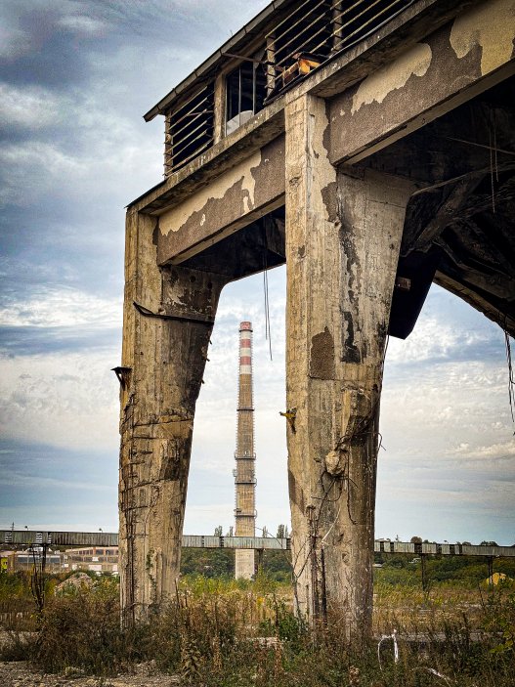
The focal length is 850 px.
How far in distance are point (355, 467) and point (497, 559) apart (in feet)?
46.0

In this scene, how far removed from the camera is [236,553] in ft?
128

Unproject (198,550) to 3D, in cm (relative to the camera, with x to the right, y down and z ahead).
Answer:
(-273, 965, 3959)

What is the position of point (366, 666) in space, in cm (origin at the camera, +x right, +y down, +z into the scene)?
(107, 317, 834)

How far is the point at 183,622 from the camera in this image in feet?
35.7

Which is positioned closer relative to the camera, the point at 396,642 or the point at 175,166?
the point at 396,642

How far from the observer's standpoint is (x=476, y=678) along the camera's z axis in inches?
301

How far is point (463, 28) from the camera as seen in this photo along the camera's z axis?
8867mm

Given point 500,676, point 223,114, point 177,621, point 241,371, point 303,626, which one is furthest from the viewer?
point 241,371

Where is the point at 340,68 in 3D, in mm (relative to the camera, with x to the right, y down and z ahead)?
(974, -3220, 9969)

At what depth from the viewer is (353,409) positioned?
32.3ft

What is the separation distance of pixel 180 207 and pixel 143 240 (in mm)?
903

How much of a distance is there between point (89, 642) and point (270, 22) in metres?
8.87

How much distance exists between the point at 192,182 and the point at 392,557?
2017 centimetres

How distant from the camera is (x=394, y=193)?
35.3 ft

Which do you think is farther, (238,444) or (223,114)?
(238,444)

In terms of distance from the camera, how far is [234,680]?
28.7 feet

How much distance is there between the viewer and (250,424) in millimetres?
43188

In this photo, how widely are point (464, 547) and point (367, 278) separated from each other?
1394 cm

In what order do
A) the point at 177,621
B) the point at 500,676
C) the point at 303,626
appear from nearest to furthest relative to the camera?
the point at 500,676
the point at 303,626
the point at 177,621

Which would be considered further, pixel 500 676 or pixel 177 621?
pixel 177 621

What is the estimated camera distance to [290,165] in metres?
10.5

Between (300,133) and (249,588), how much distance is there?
11608 millimetres
